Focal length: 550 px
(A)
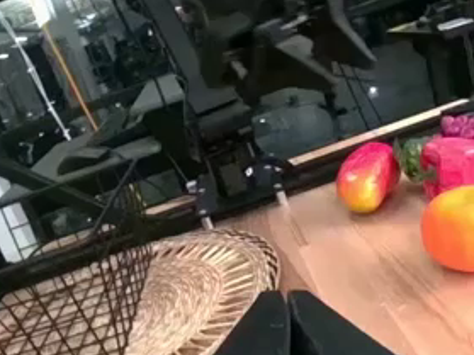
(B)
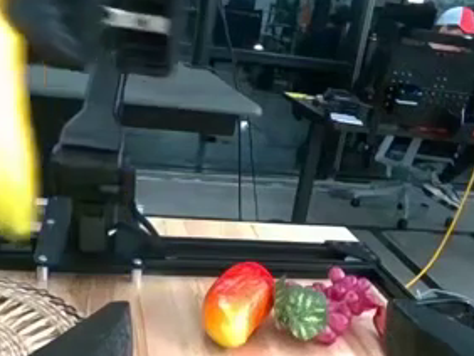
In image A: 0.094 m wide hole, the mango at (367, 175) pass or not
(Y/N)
Y.
